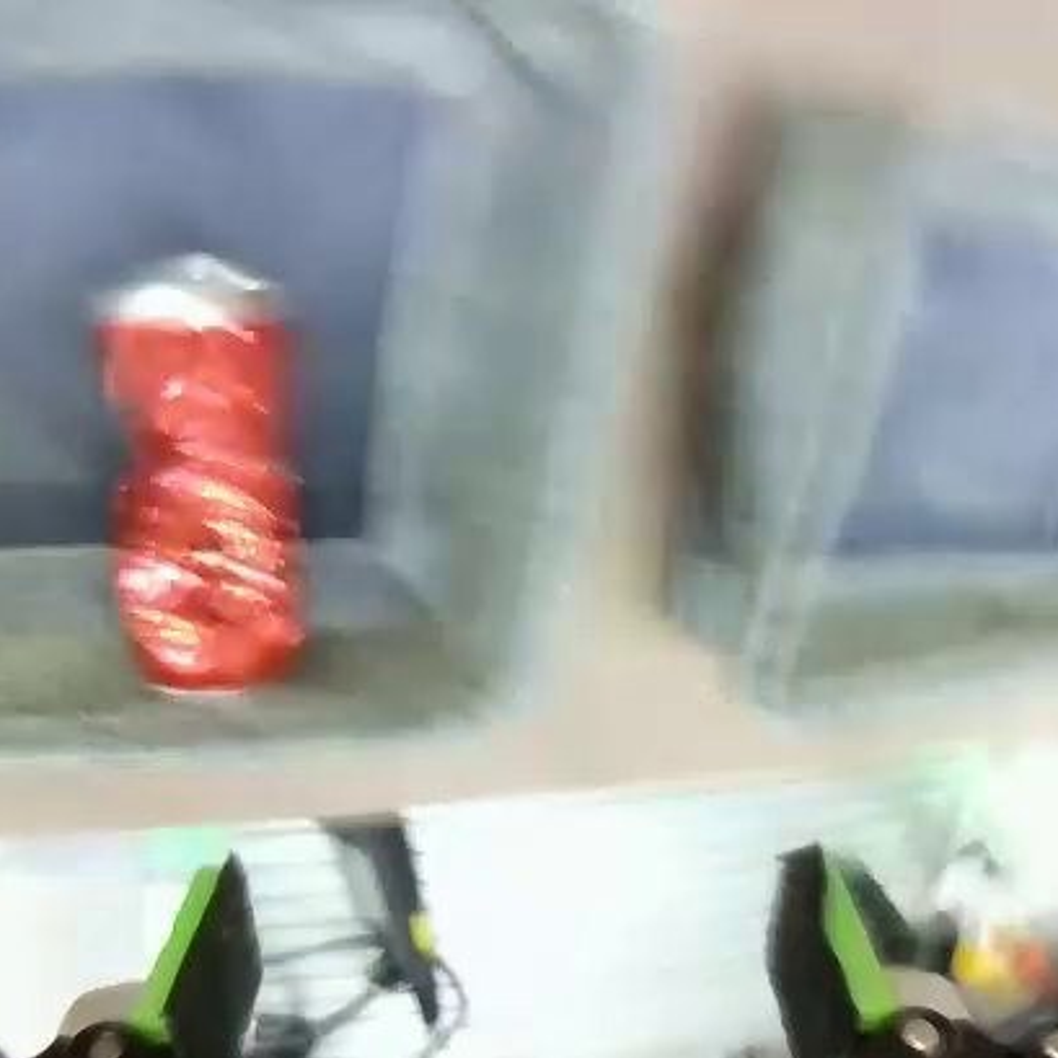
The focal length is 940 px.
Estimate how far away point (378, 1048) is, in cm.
72.0
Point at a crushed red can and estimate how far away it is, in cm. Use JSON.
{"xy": [195, 337], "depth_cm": 23.1}
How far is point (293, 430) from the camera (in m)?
0.30
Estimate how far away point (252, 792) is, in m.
0.38
